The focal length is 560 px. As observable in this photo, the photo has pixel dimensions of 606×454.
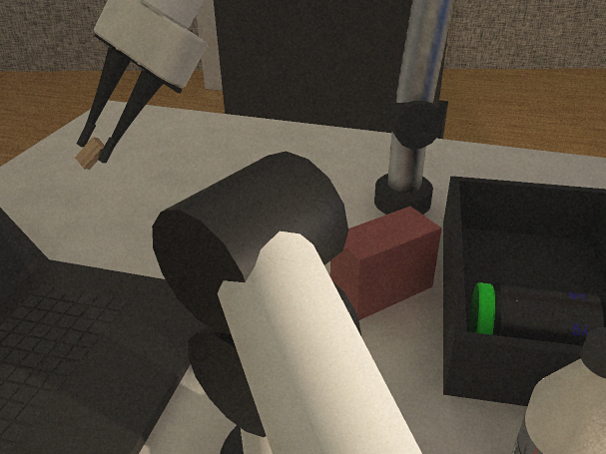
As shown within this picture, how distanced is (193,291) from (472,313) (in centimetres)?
34.8

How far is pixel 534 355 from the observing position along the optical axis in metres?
0.48

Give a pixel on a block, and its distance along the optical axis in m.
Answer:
[90,153], 0.703 m

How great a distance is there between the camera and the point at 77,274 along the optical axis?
0.67 meters

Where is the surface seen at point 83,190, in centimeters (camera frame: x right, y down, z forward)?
(-33.3, -5.5, 86.3)

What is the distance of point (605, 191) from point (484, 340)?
1.098 feet

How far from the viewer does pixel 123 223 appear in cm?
78.6

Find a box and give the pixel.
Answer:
(387, 260)

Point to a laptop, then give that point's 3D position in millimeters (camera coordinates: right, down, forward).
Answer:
(27, 372), at (-266, 141, 546)

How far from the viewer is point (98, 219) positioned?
2.609 ft

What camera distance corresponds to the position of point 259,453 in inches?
15.57

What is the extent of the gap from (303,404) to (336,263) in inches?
15.07

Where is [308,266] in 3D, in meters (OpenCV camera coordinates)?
(0.003, 0.021, 0.287)

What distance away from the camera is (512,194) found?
71.6 centimetres

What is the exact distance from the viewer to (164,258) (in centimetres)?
32.5

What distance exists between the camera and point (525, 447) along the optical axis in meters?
0.36

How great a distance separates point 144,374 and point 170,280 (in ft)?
0.82
